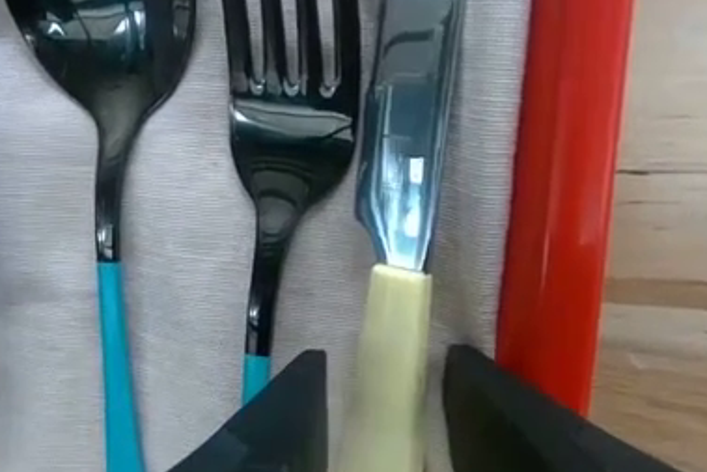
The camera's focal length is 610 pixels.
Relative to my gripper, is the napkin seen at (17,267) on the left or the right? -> left
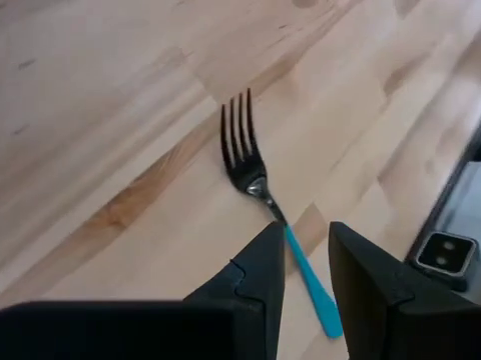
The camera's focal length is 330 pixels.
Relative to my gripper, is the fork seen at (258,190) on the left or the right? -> left
